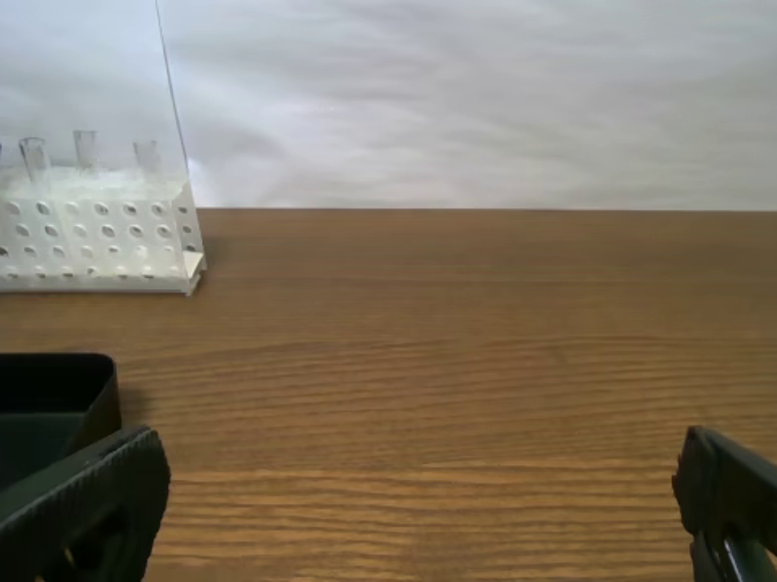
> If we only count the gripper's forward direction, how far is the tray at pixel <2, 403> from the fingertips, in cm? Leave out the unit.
14.7
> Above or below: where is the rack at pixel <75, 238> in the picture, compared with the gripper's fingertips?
above
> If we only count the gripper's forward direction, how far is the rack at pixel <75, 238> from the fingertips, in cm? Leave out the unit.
29.1
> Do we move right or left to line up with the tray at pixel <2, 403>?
left
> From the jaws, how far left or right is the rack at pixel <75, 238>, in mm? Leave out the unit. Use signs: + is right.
-298
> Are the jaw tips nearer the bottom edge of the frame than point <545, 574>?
no
